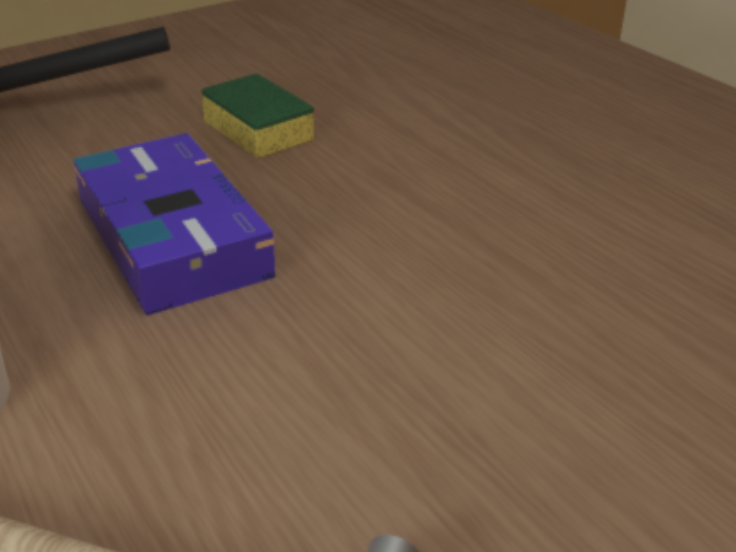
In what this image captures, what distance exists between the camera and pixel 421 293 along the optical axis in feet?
2.071

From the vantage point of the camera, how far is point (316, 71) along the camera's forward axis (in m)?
0.933

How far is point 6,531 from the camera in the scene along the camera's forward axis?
432 millimetres

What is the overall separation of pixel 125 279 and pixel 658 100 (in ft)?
1.723

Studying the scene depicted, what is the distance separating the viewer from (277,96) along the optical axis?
80.7 centimetres

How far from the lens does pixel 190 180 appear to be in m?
0.674

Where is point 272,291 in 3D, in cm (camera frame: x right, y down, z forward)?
(-6.4, 1.1, 63.0)

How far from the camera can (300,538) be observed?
465 mm

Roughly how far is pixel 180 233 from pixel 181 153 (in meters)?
0.113

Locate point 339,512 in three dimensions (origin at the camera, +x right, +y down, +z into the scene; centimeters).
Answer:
(-1.4, 11.8, 47.9)

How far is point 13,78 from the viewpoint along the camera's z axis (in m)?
0.814

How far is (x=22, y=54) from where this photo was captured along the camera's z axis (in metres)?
0.966
